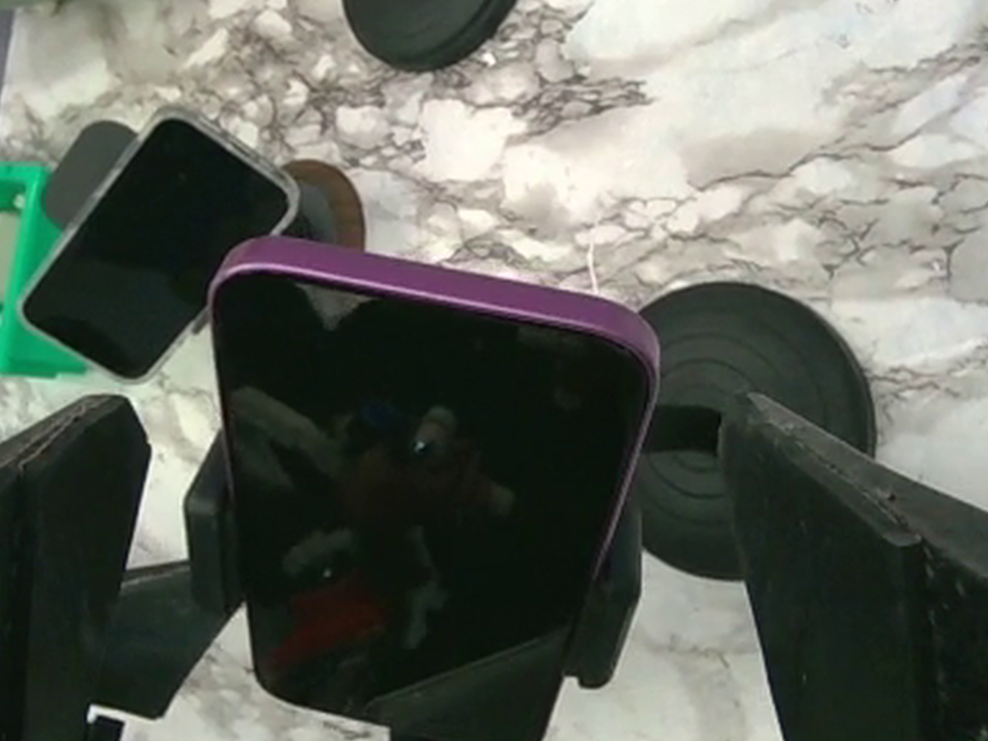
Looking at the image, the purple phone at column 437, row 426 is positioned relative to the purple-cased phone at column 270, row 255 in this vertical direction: down.
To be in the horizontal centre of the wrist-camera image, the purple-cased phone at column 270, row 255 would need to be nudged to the right.
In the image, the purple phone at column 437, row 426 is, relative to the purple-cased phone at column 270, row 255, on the right.
